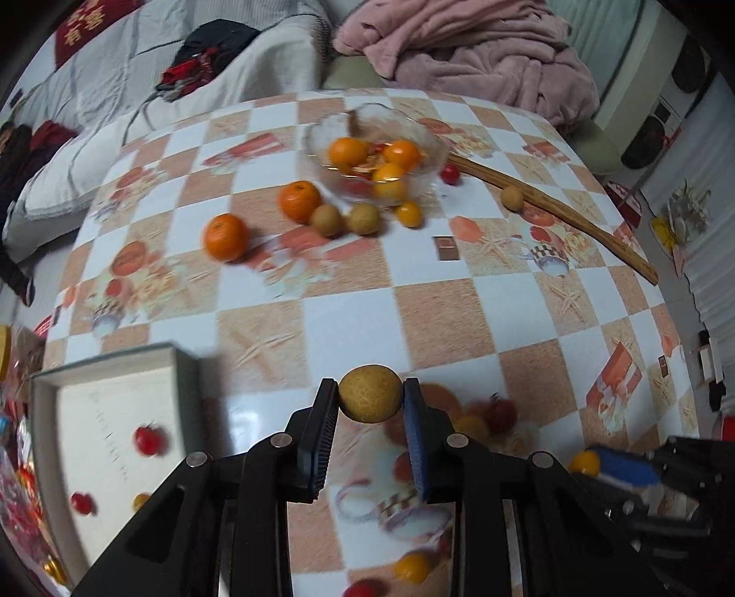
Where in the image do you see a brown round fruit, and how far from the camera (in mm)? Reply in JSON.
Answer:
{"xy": [370, 393], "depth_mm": 107}

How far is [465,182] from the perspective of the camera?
0.869ft

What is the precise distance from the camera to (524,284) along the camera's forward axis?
0.22 metres

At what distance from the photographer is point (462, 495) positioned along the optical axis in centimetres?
5.6

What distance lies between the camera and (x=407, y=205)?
0.22m

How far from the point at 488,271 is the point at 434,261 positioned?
0.05 metres

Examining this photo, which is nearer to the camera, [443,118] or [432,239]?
[432,239]

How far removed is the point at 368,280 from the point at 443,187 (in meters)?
0.14

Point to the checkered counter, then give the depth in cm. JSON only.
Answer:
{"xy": [348, 316], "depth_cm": 19.4}

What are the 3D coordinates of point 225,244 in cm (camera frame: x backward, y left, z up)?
(-18.5, 10.6, 5.1)

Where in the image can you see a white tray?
(110, 413)

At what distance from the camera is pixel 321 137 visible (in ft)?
0.75

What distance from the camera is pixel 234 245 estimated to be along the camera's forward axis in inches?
7.43

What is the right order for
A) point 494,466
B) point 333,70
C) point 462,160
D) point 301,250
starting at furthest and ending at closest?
point 333,70, point 462,160, point 301,250, point 494,466

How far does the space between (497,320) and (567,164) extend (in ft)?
1.11

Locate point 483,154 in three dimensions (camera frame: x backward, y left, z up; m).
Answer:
(-0.294, -0.142, 0.200)

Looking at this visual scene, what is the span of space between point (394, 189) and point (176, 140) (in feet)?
1.12

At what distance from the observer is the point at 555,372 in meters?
0.19

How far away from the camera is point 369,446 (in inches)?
6.29

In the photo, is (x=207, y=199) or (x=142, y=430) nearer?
(x=142, y=430)
